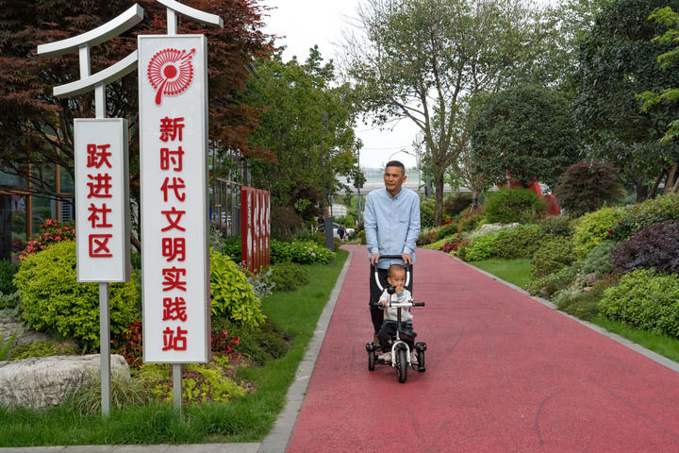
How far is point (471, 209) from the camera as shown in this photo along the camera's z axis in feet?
115

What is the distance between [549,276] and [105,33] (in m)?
10.5

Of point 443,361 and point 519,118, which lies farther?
point 519,118

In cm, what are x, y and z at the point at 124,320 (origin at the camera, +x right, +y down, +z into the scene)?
(-210, 92, 630)

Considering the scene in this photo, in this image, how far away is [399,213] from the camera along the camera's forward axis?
21.5 ft

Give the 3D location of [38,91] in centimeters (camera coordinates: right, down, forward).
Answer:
(-343, -154, 734)

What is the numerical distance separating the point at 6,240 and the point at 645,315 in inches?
366

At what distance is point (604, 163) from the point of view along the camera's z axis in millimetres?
21250

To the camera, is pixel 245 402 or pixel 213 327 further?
pixel 213 327

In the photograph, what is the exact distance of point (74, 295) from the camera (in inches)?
241

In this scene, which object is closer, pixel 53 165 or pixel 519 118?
pixel 53 165

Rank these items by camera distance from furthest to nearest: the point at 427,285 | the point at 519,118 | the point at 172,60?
the point at 519,118
the point at 427,285
the point at 172,60

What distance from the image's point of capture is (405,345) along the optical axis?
20.1 feet

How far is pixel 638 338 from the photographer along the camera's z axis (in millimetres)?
7773

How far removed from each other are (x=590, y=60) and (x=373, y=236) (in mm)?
15850

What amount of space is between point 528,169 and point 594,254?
57.5ft

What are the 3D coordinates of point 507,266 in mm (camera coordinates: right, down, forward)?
(4632, 1103, 17750)

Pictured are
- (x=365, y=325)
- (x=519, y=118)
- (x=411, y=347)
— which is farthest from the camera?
(x=519, y=118)

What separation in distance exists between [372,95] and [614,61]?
48.9 feet

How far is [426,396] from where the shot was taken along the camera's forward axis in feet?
18.5

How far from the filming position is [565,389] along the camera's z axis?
582cm

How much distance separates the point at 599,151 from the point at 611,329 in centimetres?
1354

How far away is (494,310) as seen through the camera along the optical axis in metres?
10.6
